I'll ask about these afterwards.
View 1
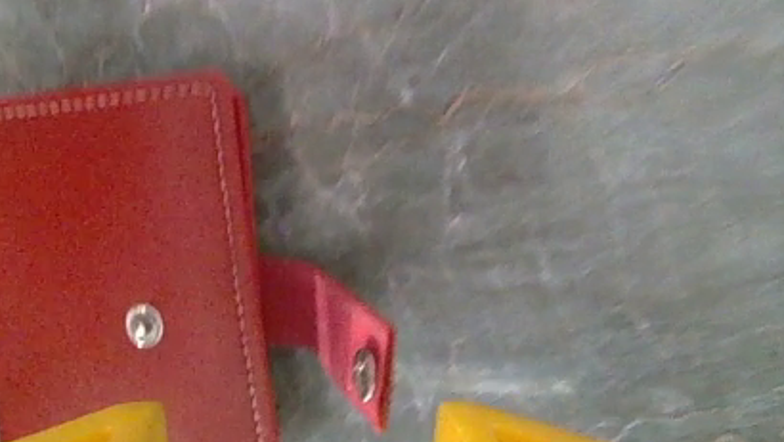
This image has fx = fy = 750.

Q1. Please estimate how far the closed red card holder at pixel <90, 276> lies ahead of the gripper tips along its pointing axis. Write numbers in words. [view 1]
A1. seventy-two millimetres

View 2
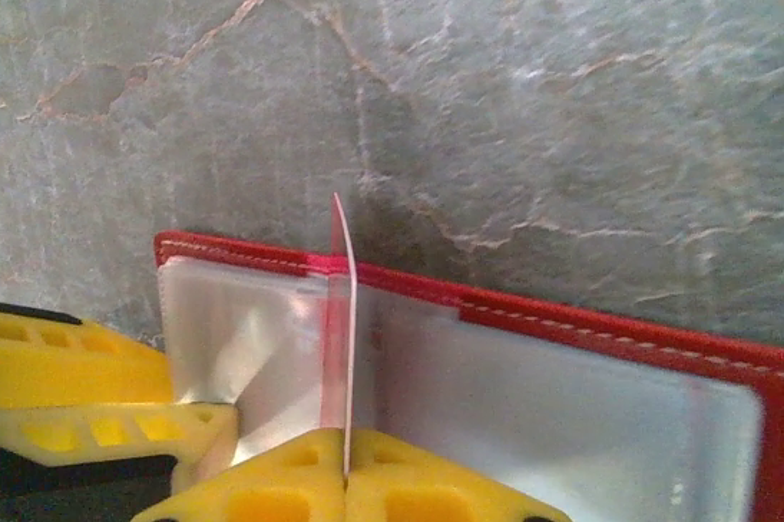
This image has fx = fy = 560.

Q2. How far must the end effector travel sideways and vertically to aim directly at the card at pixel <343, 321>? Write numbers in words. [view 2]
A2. two millimetres left / three millimetres up

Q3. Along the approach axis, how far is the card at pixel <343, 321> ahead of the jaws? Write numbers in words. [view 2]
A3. thirty-six millimetres

